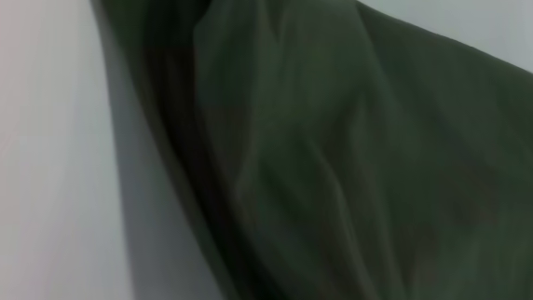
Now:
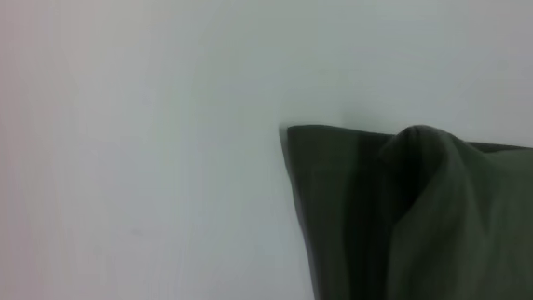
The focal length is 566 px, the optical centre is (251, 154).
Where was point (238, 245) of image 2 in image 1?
[15, 46]
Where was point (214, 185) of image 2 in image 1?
out of view
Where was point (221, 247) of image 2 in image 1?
out of view
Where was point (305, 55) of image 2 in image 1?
out of view
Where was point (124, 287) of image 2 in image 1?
out of view
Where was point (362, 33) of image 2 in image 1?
out of view
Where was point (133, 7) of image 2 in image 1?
out of view
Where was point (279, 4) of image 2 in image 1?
out of view
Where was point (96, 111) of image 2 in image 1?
out of view
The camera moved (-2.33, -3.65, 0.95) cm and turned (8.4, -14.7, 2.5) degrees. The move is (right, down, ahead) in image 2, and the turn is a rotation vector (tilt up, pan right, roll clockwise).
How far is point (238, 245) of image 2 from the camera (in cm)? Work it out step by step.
Same point in image 1: (15, 46)
Lens distortion: small
With the camera's turn undone = (15, 46) rotated by (-8.4, 14.7, -2.5) degrees = (172, 142)
Shift in y = 142 - 245 = -103 px
Pixels from centre = 142 - 154 = -12 px
Depth = (focal length · move down - pixels from centre · move ahead) / shift = (566 · (-3.65) - (-12) · 0.95) / (-103) = (-2065.9 - (-11.4)) / (-103) = -2054.5 / (-103) = 19.9 cm
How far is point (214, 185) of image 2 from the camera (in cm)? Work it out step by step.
Same point in image 1: out of view, so can't triangulate
Estimated depth ≈ 20.4 cm
